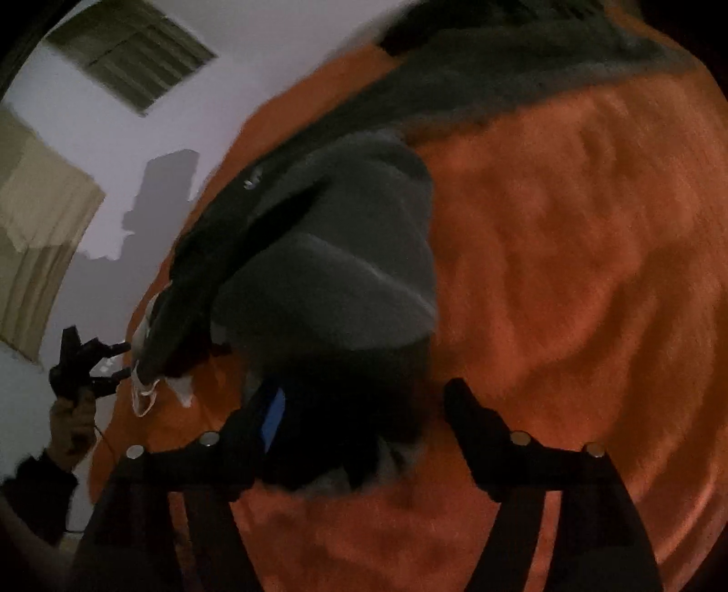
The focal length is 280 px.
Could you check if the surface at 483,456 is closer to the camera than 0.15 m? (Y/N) Y
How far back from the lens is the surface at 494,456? roughly 2.6 in
